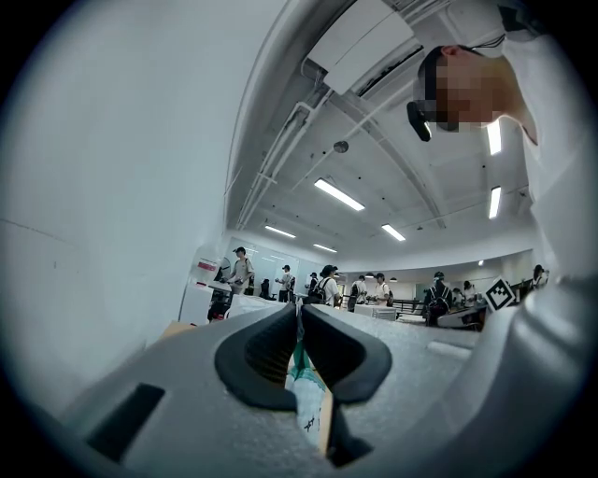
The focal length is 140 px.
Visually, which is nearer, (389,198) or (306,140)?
(306,140)

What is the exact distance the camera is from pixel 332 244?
6075 mm

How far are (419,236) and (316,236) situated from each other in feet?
13.15

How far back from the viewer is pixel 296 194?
428.3 centimetres

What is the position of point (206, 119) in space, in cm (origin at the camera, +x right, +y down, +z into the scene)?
(-44.1, -54.8, 48.4)

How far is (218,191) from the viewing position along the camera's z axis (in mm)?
1512

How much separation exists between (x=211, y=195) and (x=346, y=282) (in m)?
5.55

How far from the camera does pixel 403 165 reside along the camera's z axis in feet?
7.29

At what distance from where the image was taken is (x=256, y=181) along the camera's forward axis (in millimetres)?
2519

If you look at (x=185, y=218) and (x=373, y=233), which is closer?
(x=185, y=218)

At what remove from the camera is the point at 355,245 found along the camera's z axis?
5.98 meters

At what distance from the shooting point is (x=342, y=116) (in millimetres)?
1852

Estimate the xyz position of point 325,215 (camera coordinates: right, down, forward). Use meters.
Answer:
(0.970, -0.739, 5.097)

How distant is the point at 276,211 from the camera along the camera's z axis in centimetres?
566.5

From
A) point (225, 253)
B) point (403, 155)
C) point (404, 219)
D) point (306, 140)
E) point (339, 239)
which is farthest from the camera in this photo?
point (339, 239)

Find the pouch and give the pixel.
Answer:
(306, 387)

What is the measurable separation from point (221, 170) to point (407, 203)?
434.5 cm

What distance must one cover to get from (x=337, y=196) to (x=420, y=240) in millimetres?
3982
